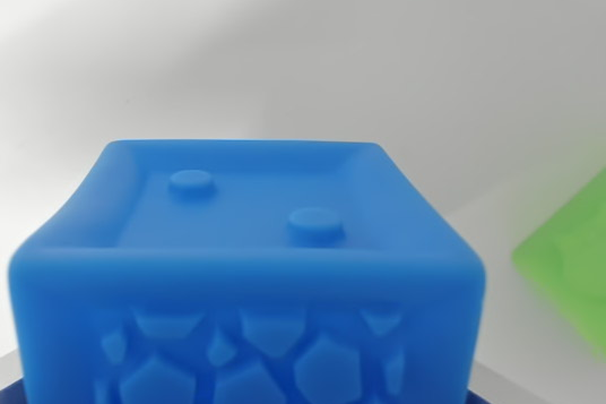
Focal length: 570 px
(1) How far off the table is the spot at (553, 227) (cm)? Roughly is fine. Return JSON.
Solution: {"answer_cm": 0}
